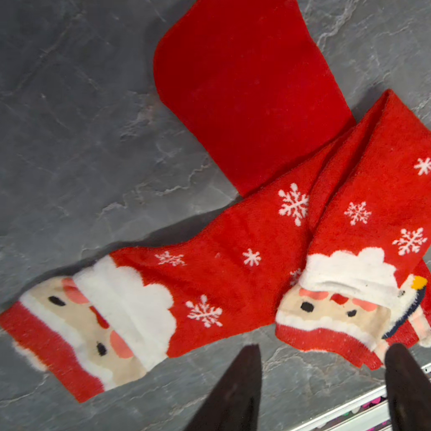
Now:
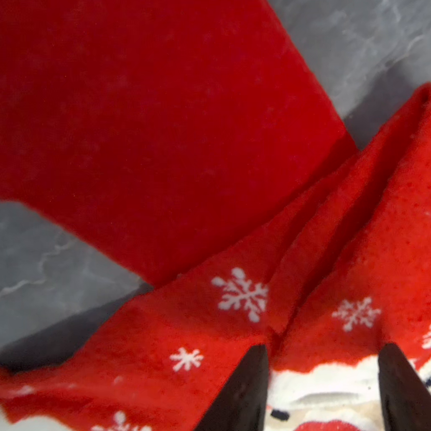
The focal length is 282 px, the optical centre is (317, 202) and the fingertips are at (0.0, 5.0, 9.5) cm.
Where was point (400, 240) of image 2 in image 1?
[379, 164]
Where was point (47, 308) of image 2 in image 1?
[183, 207]
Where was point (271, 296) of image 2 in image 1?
[309, 204]
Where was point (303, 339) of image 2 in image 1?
[328, 226]
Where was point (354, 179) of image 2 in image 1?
[356, 134]
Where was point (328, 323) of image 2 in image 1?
[342, 218]
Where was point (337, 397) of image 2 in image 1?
[346, 288]
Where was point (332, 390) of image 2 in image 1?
[343, 281]
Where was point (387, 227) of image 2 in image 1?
[372, 155]
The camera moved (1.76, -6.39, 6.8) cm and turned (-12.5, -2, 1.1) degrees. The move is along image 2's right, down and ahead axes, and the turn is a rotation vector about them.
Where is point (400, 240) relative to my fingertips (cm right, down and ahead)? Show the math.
Match in image 1: (379, 164)
Lens distortion: small
With the camera's turn undone = (379, 164) rotated by (12.5, 2, -1.1) degrees = (392, 96)
Parallax in y = 96 − 240 = -144 px
Pixels from centre = 96 − 202 = -106 px
Depth = (focal length × move down − pixels from centre × move ahead) ÷ parallax = (282 × (-6.39) − (-106) × 6.8) ÷ (-144) = (-1801.98 − (-720.8)) ÷ (-144) = -1081.18 ÷ (-144) = 7.5 cm
Right of the camera = (x − centre x) × depth ÷ focal length = (400 − 317) × 7.5 ÷ 282 = 2.2 cm
Down from the camera = (y − centre y) × depth ÷ focal length = (240 − 202) × 7.5 ÷ 282 = 1.0 cm
From the fingertips = (right, down, depth) − fingertips = (2.2, 1.0, 7.5) − (0.0, 5.0, 9.5) = (2.2, -4.0, -2.0) cm
Is that point where the fingertips would close? no
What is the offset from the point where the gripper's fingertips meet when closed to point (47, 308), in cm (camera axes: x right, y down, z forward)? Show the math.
Match in image 1: (183, 207)
Lens distortion: small
With the camera's turn undone = (183, 207) rotated by (12.5, 2, -1.1) degrees = (192, 148)
Parallax in y = 148 − 308 = -160 px
Pixels from centre = 148 − 202 = -54 px
Depth = (focal length × move down − pixels from centre × move ahead) ÷ parallax = (282 × (-6.39) − (-54) × 6.8) ÷ (-160) = (-1801.98 − (-367.2)) ÷ (-160) = -1434.78 ÷ (-160) = 9.0 cm
Right of the camera ≈ -8.7 cm
Down from the camera ≈ 3.2 cm
From the fingertips = (right, down, depth) − fingertips = (-8.7, 3.2, 9.0) − (0.0, 5.0, 9.5) = (-8.7, -1.8, -0.5) cm
Is that point where the fingertips would close? no
